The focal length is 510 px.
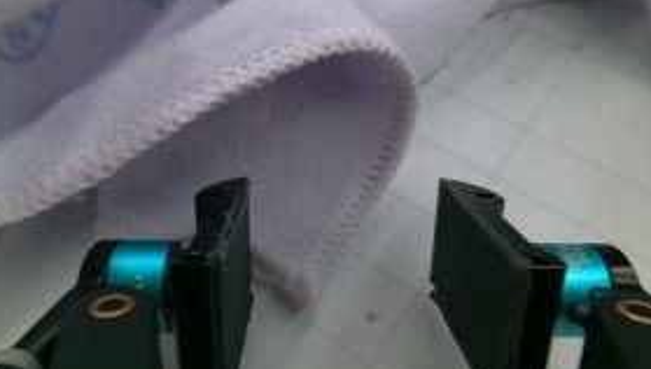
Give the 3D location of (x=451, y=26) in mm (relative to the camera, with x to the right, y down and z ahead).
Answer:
(34, -43, 142)

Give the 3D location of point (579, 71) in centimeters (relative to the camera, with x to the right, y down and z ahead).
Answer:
(7.5, -3.3, 15.5)

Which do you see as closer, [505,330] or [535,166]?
[505,330]

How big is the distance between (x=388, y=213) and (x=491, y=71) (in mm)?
60

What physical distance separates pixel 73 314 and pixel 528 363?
0.062 m

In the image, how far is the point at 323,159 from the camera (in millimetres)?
117

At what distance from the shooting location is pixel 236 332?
0.079 m

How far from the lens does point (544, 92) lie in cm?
14.9

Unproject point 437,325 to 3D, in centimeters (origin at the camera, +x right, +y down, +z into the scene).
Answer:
(2.4, 3.0, 10.9)

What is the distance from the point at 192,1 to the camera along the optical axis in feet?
0.357

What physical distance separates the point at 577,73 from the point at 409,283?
0.288ft

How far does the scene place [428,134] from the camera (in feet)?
0.454

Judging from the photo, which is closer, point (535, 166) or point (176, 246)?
point (176, 246)

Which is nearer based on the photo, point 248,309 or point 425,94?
point 248,309

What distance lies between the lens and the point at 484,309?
78 millimetres

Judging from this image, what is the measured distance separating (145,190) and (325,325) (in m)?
0.047

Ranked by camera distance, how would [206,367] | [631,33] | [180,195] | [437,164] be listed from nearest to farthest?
[206,367] < [180,195] < [437,164] < [631,33]

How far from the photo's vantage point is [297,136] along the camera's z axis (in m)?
0.117

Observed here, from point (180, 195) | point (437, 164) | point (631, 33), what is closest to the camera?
point (180, 195)

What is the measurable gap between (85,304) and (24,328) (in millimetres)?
53

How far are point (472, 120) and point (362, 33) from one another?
0.195 feet

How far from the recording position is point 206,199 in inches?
3.35

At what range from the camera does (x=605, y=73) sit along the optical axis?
0.155 m
